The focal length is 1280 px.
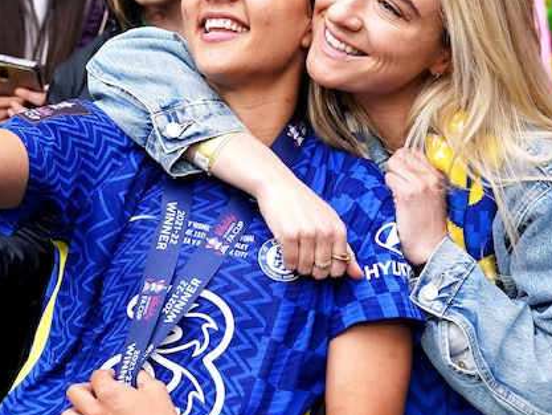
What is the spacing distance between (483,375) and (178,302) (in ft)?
1.72

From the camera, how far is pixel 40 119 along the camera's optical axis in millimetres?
2167

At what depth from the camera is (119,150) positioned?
2.24 m

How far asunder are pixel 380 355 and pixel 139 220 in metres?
0.47

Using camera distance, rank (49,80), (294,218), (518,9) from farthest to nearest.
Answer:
(49,80), (518,9), (294,218)

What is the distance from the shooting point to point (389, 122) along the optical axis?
8.20ft

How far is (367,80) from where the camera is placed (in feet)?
7.83

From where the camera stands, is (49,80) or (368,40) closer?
(368,40)

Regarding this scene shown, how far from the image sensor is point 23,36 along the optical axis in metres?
3.40

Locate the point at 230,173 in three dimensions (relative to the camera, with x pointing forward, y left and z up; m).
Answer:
(2.15, 0.08, 0.06)

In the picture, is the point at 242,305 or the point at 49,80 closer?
the point at 242,305

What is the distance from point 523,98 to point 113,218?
80 cm

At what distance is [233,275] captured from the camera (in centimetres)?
212

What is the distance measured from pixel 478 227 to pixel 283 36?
51cm

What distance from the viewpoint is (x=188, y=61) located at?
7.90 feet

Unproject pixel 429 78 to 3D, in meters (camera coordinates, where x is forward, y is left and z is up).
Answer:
(2.50, -0.30, 0.25)

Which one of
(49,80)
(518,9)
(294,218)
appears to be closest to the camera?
(294,218)

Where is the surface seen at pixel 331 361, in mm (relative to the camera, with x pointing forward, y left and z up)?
(2094, -90, -249)

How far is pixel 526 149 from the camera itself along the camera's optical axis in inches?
90.9

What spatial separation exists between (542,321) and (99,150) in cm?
82

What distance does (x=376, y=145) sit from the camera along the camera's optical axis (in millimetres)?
2459

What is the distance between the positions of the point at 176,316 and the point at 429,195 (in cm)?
49
